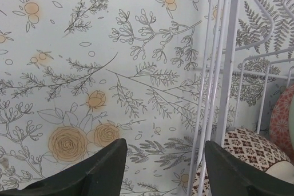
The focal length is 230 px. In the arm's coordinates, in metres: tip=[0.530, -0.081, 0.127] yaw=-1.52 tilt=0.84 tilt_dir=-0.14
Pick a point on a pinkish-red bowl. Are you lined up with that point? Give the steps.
Pinkish-red bowl: at (280, 122)
Going straight down, the gripper lands at: (145, 129)
Gap right in the image ~ 0.137 m
Gap up in the image ~ 0.009 m
Image right, in the arm's axes = (cos(yaw), sin(yaw)) = (cos(-1.52), sin(-1.52)) = (0.051, -0.999)
Image up, in the arm's axes = (-sin(yaw), cos(yaw)) = (0.999, 0.051)
Move = gap right * image right + gap up * image up = 0.137 * (0.051, -0.999) + 0.009 * (0.999, 0.051) = (0.016, -0.136) m
New position = tip + move = (0.530, -0.081) + (0.016, -0.136) = (0.546, -0.217) m
Distance to move = sqrt(0.016**2 + (-0.136)**2) = 0.137 m
Lined up (within 0.02 m)? 0.137 >= 0.02, so no
